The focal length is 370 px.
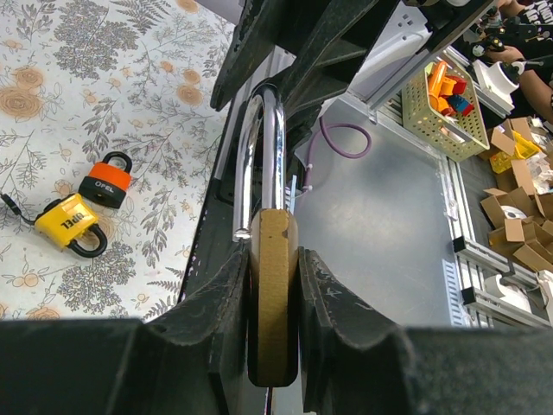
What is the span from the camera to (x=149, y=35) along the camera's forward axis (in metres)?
0.580

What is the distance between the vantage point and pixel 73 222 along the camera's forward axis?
36.9 centimetres

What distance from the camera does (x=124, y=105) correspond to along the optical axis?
0.496m

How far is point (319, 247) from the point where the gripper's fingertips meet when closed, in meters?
0.413

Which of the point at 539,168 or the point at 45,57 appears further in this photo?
the point at 539,168

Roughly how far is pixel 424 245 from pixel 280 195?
0.644 metres

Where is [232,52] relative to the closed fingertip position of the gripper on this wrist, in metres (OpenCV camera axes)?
(-0.019, -0.085, 0.007)

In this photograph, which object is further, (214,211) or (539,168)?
(539,168)

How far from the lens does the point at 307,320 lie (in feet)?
0.291

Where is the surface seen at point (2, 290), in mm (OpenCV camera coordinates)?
(-248, 75, 336)

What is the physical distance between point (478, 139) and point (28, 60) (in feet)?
3.018

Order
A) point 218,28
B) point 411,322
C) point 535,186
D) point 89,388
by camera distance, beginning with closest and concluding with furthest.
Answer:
point 89,388 < point 411,322 < point 218,28 < point 535,186

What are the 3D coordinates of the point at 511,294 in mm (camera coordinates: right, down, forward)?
(489, 180, 754)

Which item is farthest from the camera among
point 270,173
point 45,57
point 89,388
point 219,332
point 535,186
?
point 535,186

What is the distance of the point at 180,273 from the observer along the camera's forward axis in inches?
16.92

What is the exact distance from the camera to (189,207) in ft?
1.564

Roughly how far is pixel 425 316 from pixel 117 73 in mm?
600

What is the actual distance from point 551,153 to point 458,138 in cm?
304.9

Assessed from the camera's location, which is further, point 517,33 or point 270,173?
point 517,33

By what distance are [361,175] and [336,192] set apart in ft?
0.289

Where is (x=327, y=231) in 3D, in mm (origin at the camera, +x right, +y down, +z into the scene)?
(79, 37, 580)

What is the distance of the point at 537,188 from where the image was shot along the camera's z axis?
276.9 centimetres

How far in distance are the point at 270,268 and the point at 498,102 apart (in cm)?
138.9

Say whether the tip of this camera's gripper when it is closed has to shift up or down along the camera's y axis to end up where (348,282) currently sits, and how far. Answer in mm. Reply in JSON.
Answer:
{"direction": "down", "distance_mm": 92}

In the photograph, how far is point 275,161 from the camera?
0.122 m

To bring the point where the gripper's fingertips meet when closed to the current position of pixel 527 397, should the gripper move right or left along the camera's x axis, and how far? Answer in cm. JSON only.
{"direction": "right", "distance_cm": 2.0}

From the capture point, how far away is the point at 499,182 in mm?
2949
